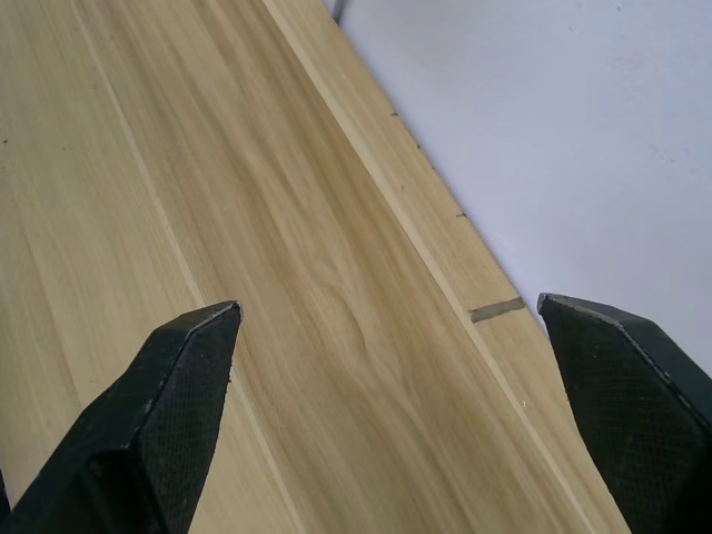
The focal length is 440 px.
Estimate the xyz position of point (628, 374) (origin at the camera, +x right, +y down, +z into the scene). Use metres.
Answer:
(0.045, 0.018, 0.071)

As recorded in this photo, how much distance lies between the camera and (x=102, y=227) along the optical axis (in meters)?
0.26

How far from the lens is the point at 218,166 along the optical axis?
305 mm

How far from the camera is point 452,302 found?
12.22 inches

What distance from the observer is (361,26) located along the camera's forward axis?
0.41 metres

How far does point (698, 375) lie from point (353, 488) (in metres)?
0.21

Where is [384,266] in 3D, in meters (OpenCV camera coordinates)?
(0.020, 0.002, 0.307)

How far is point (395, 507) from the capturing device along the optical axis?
240 mm

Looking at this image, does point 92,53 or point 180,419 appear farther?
point 92,53

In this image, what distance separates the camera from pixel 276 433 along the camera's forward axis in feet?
0.78

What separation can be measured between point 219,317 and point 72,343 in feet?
0.63

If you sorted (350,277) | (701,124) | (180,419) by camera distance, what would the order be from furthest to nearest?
(350,277) → (701,124) → (180,419)

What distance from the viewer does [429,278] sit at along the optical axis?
31.4 cm

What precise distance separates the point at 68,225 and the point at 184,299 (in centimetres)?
8.3

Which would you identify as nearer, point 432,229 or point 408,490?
point 408,490

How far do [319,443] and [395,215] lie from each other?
0.17 metres

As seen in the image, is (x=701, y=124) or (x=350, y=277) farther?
(x=350, y=277)

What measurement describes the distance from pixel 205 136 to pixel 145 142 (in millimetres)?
40

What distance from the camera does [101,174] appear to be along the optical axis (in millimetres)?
278

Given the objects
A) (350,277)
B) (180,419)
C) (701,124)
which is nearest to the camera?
(180,419)

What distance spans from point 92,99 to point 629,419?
0.35 m

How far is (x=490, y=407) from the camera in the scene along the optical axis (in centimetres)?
28.2

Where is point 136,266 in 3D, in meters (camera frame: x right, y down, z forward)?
(-0.130, 0.001, 0.258)
